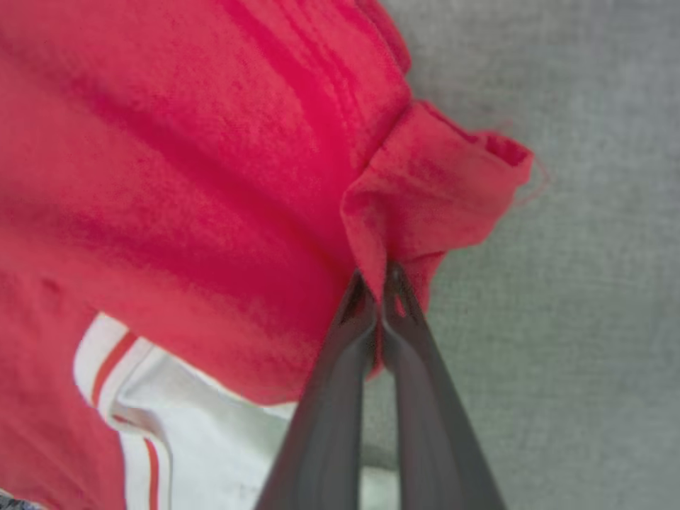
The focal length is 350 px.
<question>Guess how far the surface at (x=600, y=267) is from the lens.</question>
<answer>around 10.1 centimetres</answer>
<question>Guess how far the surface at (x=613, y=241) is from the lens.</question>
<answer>around 9.8 centimetres</answer>
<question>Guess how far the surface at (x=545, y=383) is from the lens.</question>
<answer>around 11.5 centimetres</answer>
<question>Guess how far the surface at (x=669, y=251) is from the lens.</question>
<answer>around 9.7 centimetres</answer>
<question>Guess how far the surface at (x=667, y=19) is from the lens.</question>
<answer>around 8.0 centimetres</answer>
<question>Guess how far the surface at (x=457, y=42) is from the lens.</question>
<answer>around 8.9 centimetres</answer>
